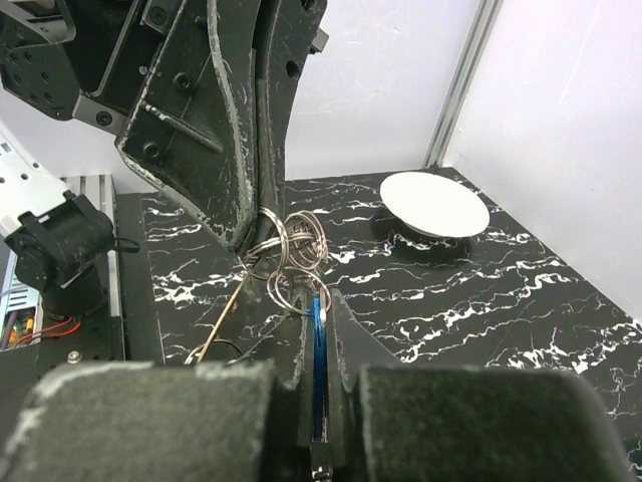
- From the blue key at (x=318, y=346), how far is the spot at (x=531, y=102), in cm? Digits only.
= 80.5
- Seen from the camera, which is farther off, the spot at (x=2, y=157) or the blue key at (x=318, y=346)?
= spot at (x=2, y=157)
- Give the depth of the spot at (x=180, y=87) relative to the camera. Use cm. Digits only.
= 15.4
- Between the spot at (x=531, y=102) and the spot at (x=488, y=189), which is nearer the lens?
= spot at (x=531, y=102)
